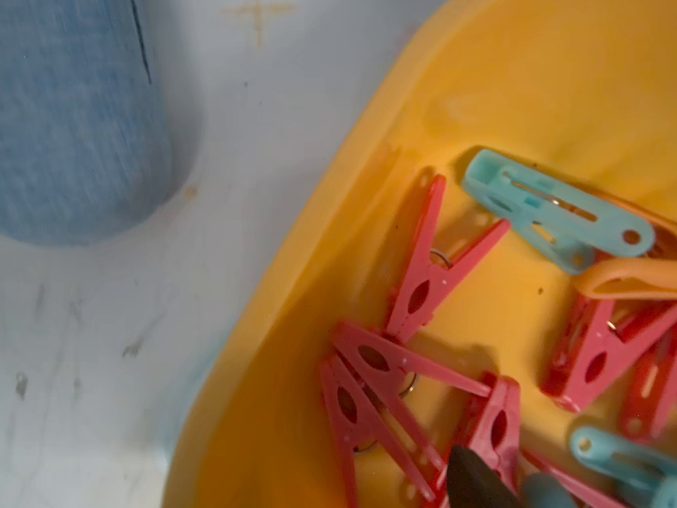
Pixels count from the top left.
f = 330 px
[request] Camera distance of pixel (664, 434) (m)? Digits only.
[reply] 0.116
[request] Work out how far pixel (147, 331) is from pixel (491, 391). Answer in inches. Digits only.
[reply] 5.0
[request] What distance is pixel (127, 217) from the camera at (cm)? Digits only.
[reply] 10.5
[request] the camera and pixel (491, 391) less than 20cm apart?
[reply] yes
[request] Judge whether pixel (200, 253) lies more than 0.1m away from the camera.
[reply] yes
